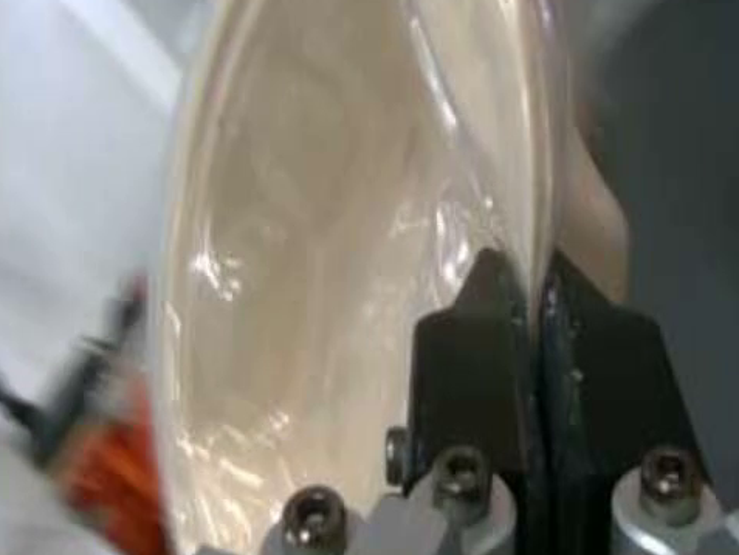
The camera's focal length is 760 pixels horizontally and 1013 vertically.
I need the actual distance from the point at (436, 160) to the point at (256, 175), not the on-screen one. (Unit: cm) Close to 5.1 centimeters.
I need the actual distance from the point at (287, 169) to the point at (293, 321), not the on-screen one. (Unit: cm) Close to 2.9 centimeters.
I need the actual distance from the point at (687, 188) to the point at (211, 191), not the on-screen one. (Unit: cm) Close to 19.2 centimeters.
